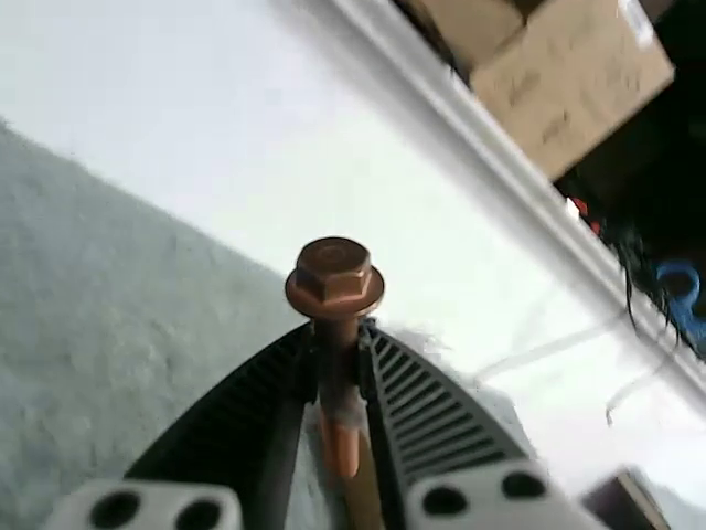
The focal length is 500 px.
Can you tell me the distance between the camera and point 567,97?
1.653ft

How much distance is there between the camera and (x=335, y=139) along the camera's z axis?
1.494ft

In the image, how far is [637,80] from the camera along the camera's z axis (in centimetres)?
50.3

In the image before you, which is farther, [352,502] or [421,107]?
[421,107]

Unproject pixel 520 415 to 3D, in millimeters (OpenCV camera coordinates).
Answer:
(289, 259, 865)

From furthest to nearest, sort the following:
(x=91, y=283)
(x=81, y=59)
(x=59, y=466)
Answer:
(x=81, y=59), (x=91, y=283), (x=59, y=466)

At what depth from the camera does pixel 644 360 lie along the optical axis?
34.20 inches

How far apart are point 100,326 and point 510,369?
628 mm

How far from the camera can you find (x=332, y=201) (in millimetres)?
494

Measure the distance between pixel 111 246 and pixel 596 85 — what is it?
47.0 centimetres

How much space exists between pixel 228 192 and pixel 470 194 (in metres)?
0.256

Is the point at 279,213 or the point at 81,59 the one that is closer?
the point at 81,59

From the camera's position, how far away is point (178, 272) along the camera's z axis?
1.280 feet

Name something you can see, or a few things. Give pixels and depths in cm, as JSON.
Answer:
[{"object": "copper bolt", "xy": [333, 279], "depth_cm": 11.0}]

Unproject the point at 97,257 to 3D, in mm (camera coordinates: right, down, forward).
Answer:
(-170, -6, 332)

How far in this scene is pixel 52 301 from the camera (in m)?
0.275

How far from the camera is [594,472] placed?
3.702ft

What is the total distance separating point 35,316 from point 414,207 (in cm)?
36.4
